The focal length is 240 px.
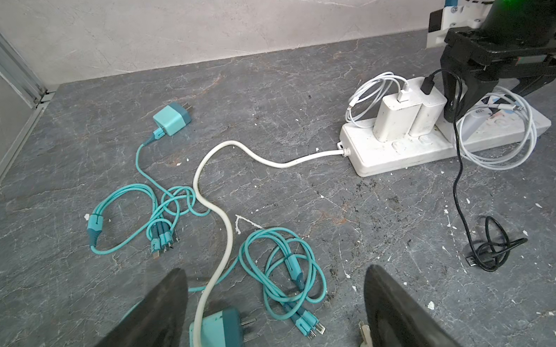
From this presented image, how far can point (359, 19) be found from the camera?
1.814 feet

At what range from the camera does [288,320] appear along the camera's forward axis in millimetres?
257

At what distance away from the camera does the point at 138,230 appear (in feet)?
1.013

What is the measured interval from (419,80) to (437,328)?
33.7cm

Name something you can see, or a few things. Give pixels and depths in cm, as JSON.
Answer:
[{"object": "teal blocky adapter", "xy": [220, 339], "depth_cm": 22.6}]

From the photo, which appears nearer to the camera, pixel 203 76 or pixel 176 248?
pixel 176 248

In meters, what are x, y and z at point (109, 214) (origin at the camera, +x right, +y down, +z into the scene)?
(-0.229, 0.051, 0.326)

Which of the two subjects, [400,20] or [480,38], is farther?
[400,20]

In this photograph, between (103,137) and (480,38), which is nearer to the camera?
(480,38)

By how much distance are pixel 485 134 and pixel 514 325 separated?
230 mm

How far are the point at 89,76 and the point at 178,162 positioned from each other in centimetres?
36.9

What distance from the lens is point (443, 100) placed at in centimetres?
29.9

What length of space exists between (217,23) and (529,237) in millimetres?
609

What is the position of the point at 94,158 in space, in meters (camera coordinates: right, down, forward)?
(-0.299, -0.025, 0.380)

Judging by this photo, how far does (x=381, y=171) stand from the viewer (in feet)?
1.128

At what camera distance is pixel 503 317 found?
0.252m

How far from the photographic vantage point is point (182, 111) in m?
0.397

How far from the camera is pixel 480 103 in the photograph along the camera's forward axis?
0.296 metres
